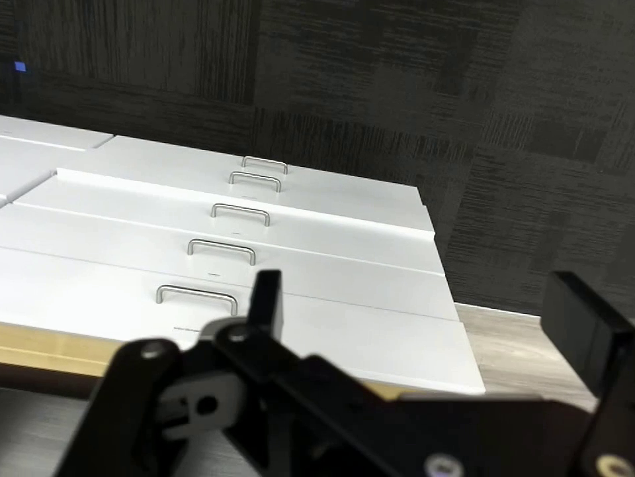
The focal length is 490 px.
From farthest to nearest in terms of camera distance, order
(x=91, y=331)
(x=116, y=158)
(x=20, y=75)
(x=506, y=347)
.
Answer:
1. (x=506, y=347)
2. (x=20, y=75)
3. (x=116, y=158)
4. (x=91, y=331)

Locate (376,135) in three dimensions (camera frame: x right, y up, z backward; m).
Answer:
(0.162, 0.282, -1.326)

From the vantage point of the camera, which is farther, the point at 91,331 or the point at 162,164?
the point at 162,164

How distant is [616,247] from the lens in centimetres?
143.5

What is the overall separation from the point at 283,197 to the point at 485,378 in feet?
3.58

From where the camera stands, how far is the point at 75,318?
60.1 cm

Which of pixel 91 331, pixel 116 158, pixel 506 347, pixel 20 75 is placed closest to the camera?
pixel 91 331

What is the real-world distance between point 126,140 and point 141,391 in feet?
4.08

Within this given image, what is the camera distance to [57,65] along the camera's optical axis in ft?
4.23

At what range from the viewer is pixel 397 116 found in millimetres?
1298

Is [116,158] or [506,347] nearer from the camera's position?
[116,158]

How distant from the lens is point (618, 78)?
122.3cm

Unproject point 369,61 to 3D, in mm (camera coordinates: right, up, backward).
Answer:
(133, 452, -1239)

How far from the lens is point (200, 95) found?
1.30m

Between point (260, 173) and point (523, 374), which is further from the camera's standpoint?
point (523, 374)

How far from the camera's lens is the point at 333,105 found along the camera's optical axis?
1.29 metres

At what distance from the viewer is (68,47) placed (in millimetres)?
1266

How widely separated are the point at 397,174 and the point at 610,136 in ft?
1.87

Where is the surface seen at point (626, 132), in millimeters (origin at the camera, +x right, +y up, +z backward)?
(824, 281, -1284)

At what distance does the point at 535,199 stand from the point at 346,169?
54.9 centimetres

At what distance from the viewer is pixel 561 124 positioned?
1.28 metres

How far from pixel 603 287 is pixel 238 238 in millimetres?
1219

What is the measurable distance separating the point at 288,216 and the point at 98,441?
90.1cm
